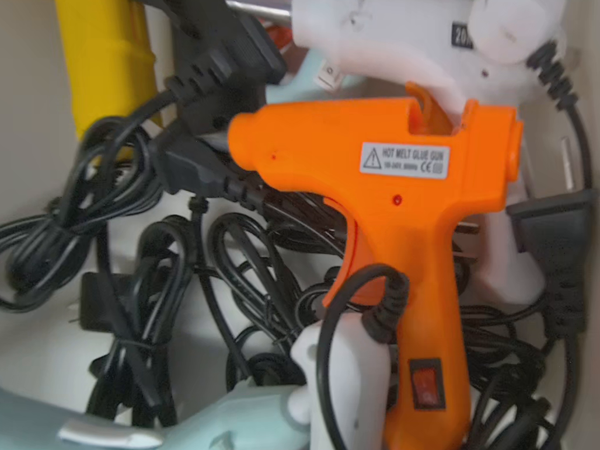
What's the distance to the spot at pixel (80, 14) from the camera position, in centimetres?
18.2 centimetres
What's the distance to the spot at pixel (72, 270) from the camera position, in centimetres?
18.9 centimetres
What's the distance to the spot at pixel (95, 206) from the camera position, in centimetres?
17.5 centimetres
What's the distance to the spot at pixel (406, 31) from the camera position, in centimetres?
12.9 centimetres
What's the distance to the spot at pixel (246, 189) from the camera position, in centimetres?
14.7 centimetres
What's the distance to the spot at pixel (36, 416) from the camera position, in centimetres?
16.0 centimetres
